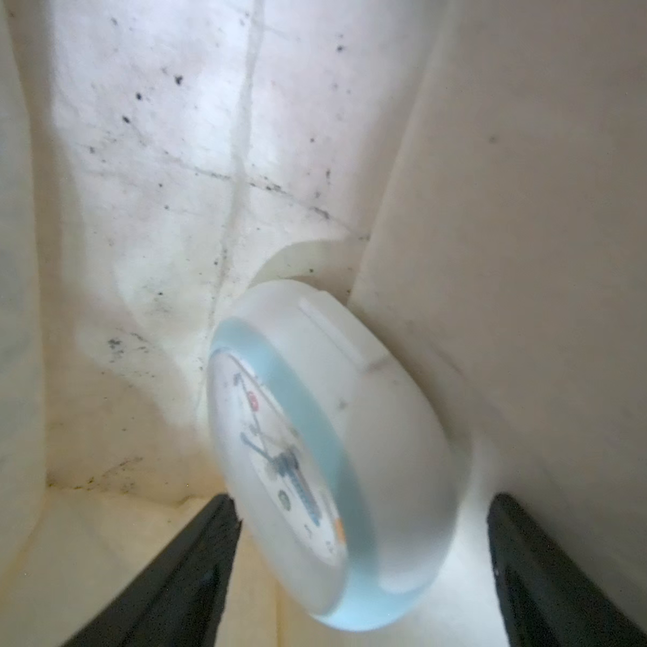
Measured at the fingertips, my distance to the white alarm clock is 2.8 centimetres.
